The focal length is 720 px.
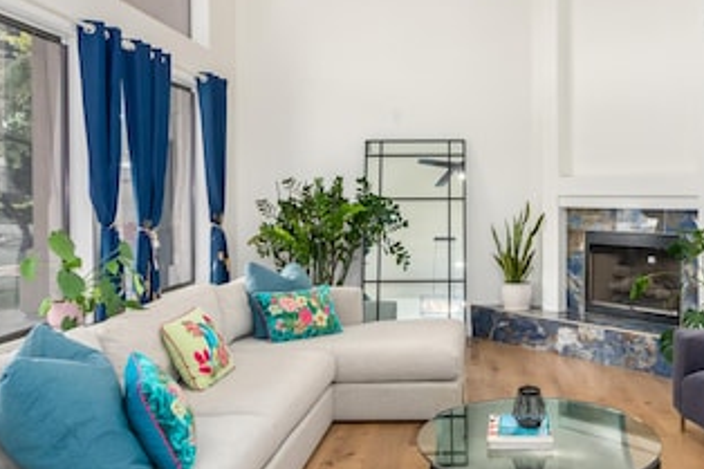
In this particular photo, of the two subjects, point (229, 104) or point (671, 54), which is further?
point (229, 104)

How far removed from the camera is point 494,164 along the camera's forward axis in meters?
6.84

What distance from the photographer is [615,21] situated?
19.0 ft

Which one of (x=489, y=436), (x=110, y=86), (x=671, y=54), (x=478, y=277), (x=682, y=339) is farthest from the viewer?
(x=478, y=277)

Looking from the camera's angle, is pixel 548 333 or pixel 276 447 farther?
pixel 548 333

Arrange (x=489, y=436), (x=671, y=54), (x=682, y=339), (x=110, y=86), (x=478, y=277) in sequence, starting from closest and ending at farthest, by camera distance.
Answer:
(x=489, y=436) < (x=682, y=339) < (x=110, y=86) < (x=671, y=54) < (x=478, y=277)

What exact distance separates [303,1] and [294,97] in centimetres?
94

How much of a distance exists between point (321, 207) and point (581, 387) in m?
2.73

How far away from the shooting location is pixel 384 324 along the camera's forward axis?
4.93 m

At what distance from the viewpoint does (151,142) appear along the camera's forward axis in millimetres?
4988

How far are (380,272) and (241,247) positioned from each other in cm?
135

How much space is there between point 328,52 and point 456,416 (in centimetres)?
458

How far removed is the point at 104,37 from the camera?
4.32 m

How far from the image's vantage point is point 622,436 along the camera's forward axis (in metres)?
2.98

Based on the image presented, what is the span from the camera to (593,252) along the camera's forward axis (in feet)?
20.2

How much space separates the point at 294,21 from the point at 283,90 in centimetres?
69

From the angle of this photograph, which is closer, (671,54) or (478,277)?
(671,54)

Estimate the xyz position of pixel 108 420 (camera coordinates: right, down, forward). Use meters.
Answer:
(-0.73, 0.58, 2.46)

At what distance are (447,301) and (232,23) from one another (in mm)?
3353

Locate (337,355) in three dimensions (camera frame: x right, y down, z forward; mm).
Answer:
(-61, 711, 4375)

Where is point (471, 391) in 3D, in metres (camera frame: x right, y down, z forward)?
(0.85, 1.09, 4.97)

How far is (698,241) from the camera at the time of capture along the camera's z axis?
465 cm

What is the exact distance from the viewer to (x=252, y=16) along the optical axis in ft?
23.5
